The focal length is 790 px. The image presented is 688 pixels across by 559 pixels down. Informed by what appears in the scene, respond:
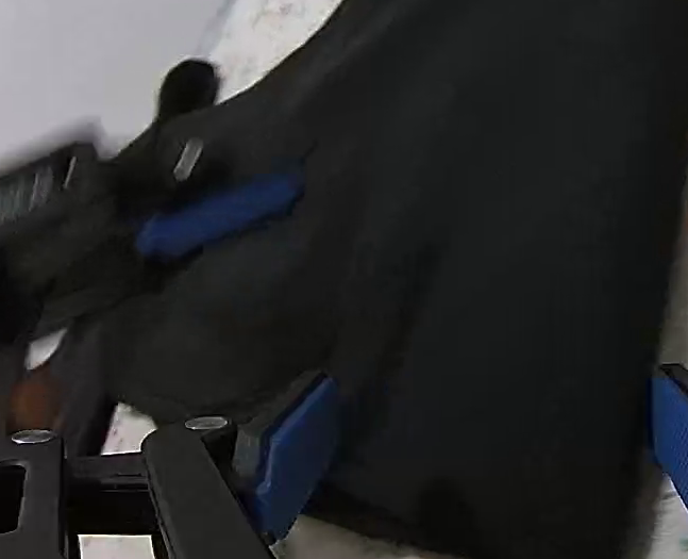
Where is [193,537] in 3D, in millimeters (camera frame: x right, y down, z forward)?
(-16, 25, 75)

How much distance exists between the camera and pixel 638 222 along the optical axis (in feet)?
0.50

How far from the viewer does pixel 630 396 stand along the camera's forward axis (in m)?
0.14

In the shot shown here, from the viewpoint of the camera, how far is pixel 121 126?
5.408 feet

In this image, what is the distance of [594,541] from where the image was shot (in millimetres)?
132

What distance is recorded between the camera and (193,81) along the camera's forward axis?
76.5 centimetres

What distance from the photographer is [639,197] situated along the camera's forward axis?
15.3 cm

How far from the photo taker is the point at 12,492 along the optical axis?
8.9 cm

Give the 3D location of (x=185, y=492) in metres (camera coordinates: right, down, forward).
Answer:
(-0.018, 0.023, 0.084)

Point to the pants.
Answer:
(515, 119)

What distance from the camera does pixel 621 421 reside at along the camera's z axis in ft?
0.45
